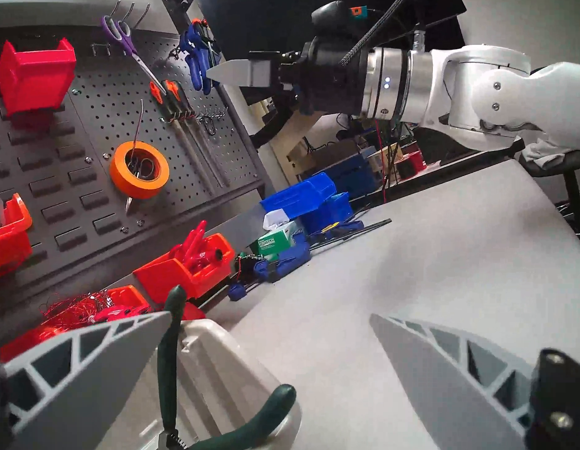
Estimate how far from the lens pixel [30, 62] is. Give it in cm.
I'd say 35.3 centimetres.
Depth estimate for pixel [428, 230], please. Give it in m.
It's 0.518 metres away.
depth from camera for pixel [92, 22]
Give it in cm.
Depth: 72.1 centimetres.
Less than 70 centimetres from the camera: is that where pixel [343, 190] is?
no
